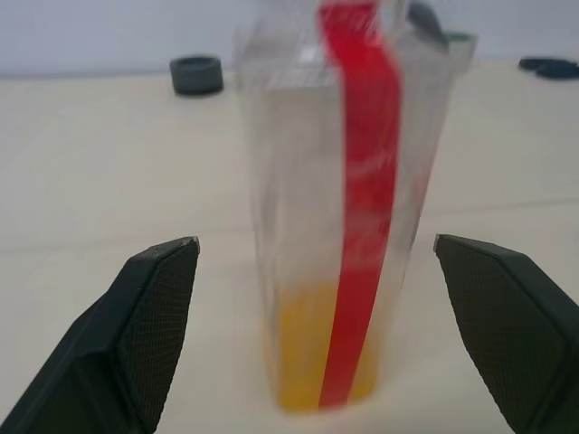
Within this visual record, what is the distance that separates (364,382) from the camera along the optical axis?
0.132 metres

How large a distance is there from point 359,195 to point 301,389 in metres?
0.081

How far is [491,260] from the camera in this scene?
0.077 metres

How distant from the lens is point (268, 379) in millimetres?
137

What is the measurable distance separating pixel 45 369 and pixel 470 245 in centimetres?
9.1

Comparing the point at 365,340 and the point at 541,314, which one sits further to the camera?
the point at 365,340

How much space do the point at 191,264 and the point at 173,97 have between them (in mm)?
365

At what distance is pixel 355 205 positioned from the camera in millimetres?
89

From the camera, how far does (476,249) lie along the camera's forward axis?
0.084m

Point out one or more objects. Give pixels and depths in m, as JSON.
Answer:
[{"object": "little drink", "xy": [312, 363], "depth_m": 0.122}]

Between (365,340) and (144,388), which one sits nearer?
(144,388)

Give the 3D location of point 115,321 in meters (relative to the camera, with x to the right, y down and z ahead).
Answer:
(-0.030, 0.018, 0.061)

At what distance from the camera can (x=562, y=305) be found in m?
0.063

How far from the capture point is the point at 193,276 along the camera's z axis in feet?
0.308

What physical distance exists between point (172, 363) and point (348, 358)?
6.7 cm

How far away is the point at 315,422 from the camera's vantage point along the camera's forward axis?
12.7 cm

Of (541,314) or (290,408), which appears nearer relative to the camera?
(541,314)

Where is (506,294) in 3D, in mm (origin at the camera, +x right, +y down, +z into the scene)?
(44, 15, 71)
